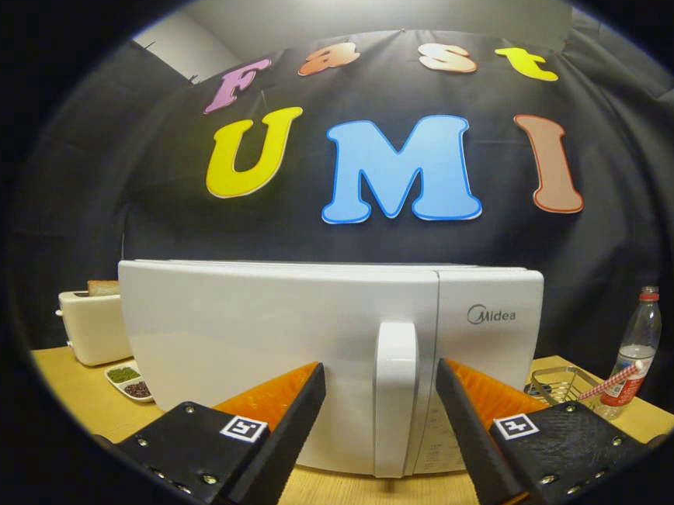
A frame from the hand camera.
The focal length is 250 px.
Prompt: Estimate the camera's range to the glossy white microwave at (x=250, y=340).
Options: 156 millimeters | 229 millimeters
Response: 156 millimeters

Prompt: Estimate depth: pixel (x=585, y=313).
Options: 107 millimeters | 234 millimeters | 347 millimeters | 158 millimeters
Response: 347 millimeters

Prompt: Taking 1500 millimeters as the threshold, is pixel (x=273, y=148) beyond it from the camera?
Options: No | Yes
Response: No

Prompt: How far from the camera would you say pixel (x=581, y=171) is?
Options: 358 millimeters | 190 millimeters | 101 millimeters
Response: 358 millimeters

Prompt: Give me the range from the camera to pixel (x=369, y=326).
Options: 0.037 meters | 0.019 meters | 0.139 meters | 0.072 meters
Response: 0.139 meters

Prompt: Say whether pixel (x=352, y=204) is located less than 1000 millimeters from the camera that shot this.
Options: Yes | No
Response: Yes

